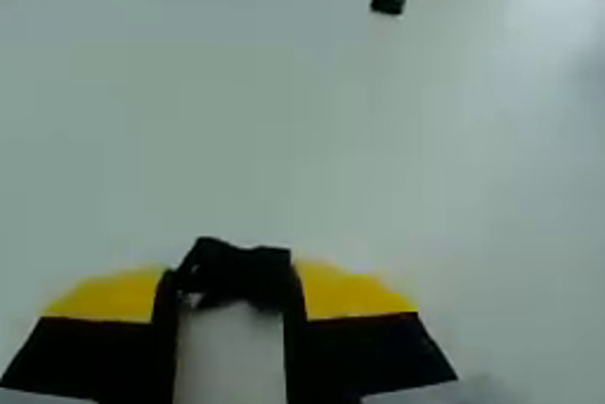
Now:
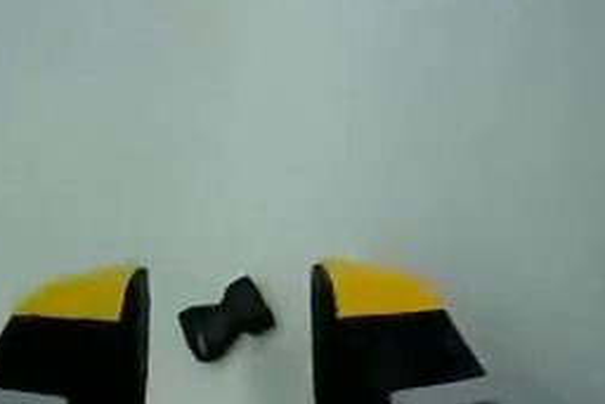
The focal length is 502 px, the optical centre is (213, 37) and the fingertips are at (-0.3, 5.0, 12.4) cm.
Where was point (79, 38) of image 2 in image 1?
[242, 32]
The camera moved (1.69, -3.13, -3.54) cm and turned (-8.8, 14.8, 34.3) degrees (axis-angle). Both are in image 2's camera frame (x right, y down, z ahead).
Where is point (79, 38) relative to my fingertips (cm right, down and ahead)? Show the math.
Same point in image 1: (242, 32)
Lens distortion: small
With the camera's turn undone = (242, 32) rotated by (8.8, -14.8, -34.3) degrees = (87, -20)
Shift in y = -20 - 38 = -58 px
Pixels from centre = -20 - 37 = -57 px
Depth = (focal length * move down - pixels from centre * move ahead) / shift = (502 * (-3.13) - (-57) * (-3.54)) / (-58) = (-1571.26 - 201.78) / (-58) = -1773.04 / (-58) = 30.6 cm
Right of the camera: about -8.4 cm
Down from the camera: about 0.1 cm
From the fingertips = (right, down, depth) - fingertips = (-8.4, 0.1, 30.6) - (-0.3, 5.0, 12.4) = (-8.1, -4.9, 18.2) cm
Between the fingers? no
